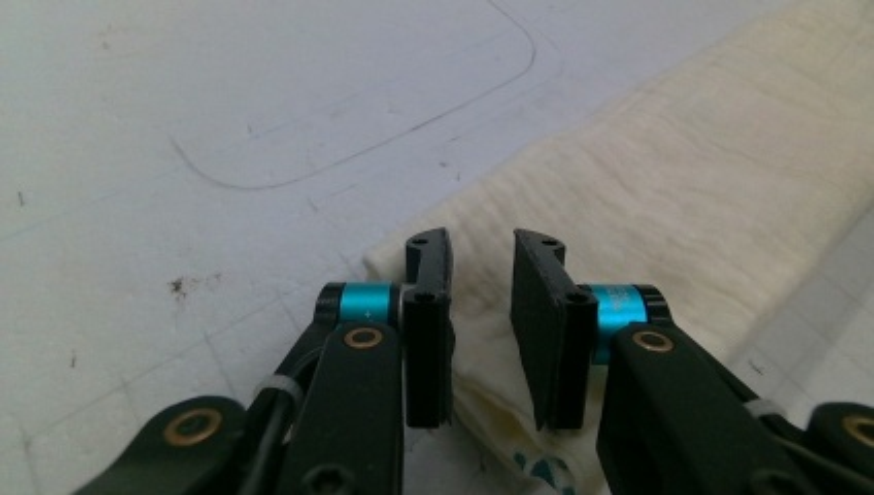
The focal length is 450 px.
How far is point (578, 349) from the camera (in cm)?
7.3
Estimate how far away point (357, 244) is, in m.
0.127
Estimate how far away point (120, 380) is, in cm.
10.3
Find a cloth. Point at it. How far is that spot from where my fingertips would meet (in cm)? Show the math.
Where the fingertips would meet: pixel (478, 272), depth ≈ 11.2 cm
Cloth: pixel (699, 194), depth ≈ 14.3 cm
Forward = object depth - fingertip depth = 14.3 - 11.2 = 3.1 cm
Right of the fingertips ≈ 7.4 cm
Down from the fingertips ≈ -2.3 cm
Distance = √(forward² + right² + down²) = √(3.1² + 7.4² + (-2.3)²) = 8.3 cm
